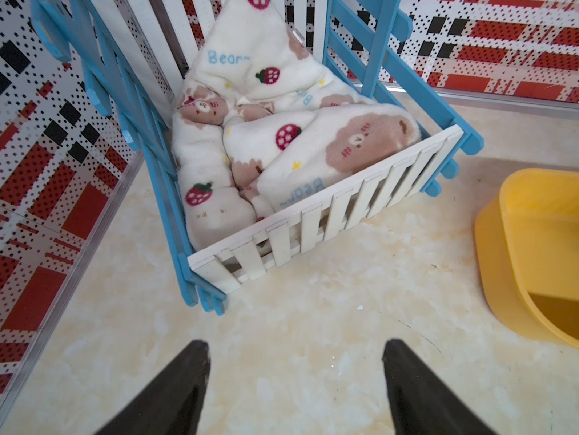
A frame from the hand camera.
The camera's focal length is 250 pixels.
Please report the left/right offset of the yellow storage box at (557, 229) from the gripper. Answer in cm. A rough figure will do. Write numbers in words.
Thirty-two centimetres to the right
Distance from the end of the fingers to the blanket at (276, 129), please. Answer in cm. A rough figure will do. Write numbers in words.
Twenty-three centimetres
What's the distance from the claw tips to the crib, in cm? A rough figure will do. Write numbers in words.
Thirteen centimetres
